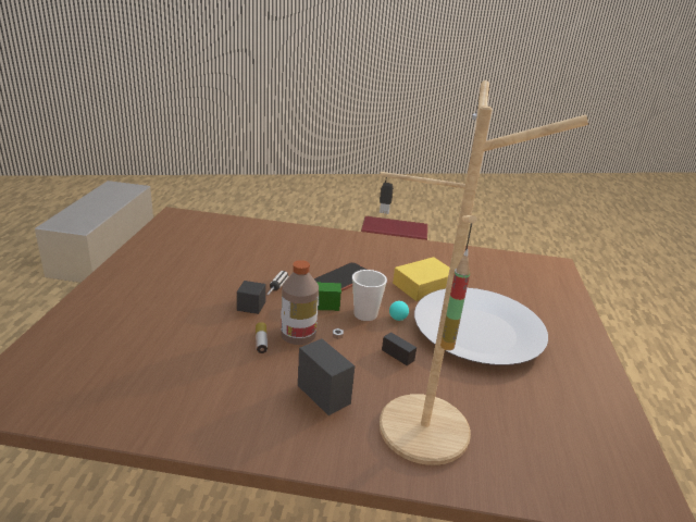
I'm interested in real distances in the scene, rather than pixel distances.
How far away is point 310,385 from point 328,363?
0.201ft

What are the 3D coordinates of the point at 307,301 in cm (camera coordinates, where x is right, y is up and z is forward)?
(-7.3, -7.3, 100.0)

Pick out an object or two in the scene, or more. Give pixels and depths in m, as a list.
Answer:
- block (399, 348): 1.009 m
- box (325, 376): 0.860 m
- bottle (299, 306): 1.000 m
- cup (368, 295): 1.089 m

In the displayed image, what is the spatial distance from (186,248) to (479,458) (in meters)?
0.839

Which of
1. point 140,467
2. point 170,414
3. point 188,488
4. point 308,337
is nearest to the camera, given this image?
point 140,467

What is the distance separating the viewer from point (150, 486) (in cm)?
160.8

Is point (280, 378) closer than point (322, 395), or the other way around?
point (322, 395)

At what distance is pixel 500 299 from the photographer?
1.202 meters

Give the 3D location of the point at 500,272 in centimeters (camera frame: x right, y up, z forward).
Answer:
(37.2, -2.8, 135.4)

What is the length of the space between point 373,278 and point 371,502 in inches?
18.71

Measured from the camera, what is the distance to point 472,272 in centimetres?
134.3

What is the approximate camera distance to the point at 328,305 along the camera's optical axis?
1.144m

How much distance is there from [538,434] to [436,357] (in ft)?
0.790

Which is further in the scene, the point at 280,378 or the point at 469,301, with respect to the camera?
the point at 469,301

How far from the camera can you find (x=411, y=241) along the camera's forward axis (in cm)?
146.5

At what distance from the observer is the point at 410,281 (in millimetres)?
1209

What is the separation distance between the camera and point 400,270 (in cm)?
123.7

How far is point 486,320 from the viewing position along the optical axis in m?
1.156
